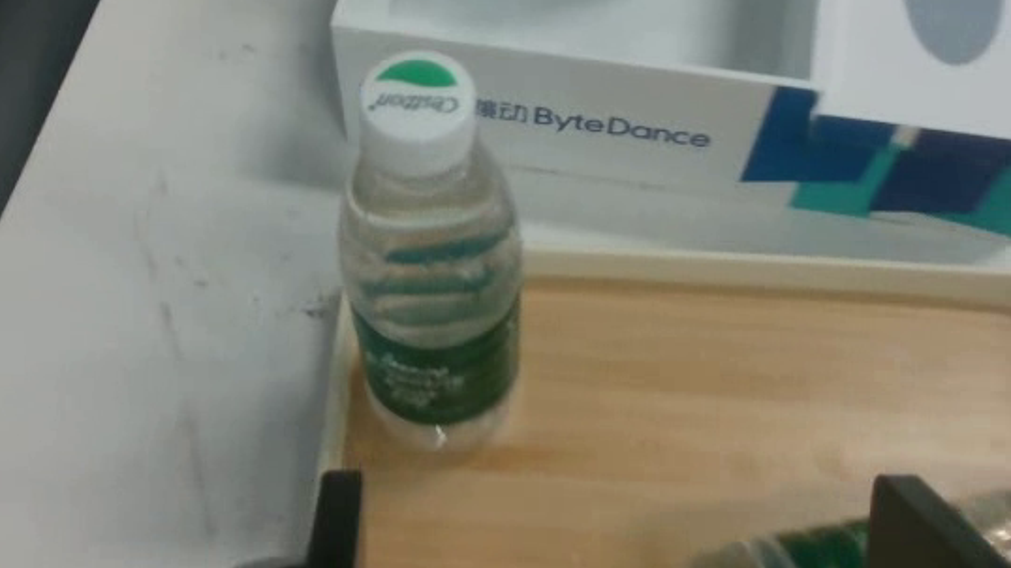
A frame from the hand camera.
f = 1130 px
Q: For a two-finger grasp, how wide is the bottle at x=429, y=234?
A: About 5.6 centimeters
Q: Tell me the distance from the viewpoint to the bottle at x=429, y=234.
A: About 32.1 centimeters
